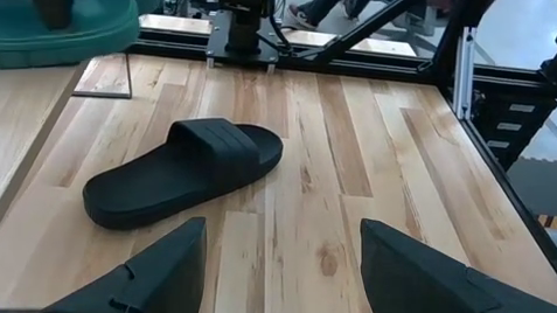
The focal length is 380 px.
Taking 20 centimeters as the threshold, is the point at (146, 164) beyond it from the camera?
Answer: yes
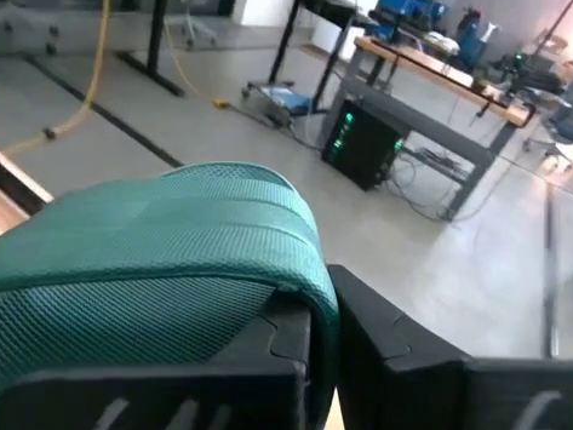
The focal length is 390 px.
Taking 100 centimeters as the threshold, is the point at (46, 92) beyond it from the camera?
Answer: yes
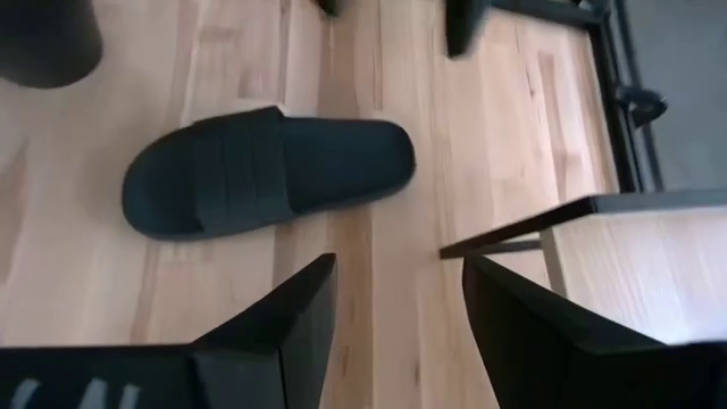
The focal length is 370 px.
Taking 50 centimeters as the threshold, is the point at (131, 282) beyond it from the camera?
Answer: no
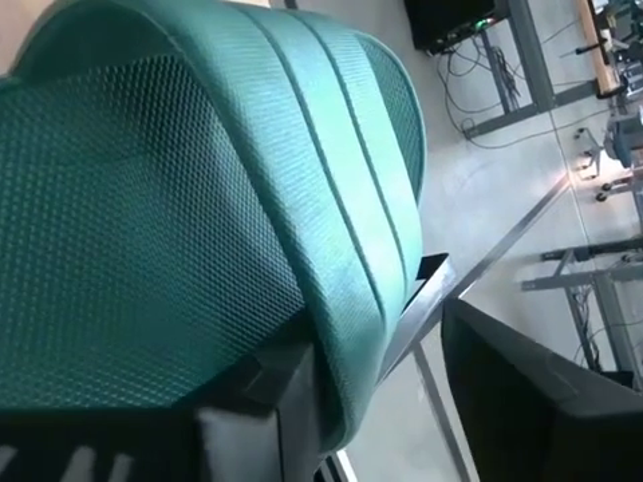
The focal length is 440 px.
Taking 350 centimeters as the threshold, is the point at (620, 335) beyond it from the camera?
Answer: no
